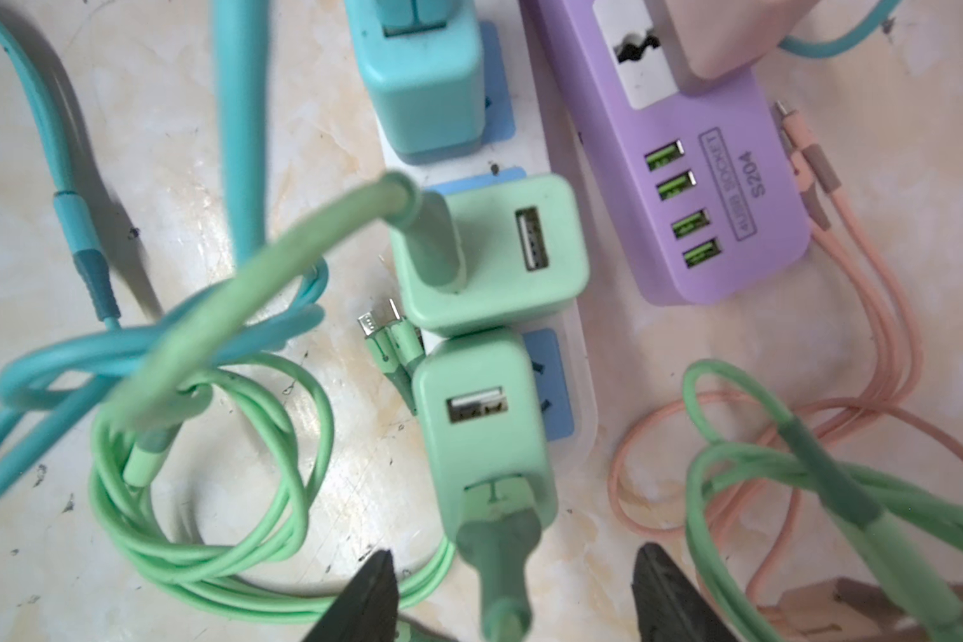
To line the hand up with the white power strip @ (532, 149), how far left or right, and how far up or down? (in m) A rough figure will do. Answer: Right by 0.01 metres; up by 0.07 metres
Teleop here — fingers closer to the mint green plug @ (483, 412) or the purple strip @ (682, 194)? Answer: The mint green plug
Can you see if the pink plug @ (728, 16) is left of the fingertips? Answer: No
From where this photo was taken, how far away is the teal plug @ (416, 75)? (in m) A rough figure will do. Answer: 0.09 metres
Need to align with the teal plug @ (416, 75): what's my horizontal and vertical correction? (in m) A rough figure will do. Answer: Left by 0.02 metres; up by 0.09 metres
If the end effector travels 0.03 metres straight along where it's pointed, does it stop short of the pink plug @ (728, 16)? Answer: Yes
What is the depth gap between the gripper fingertips and the white power strip @ (532, 149), along the approach direction only? (in m) A rough figure will do. Answer: 0.08 metres
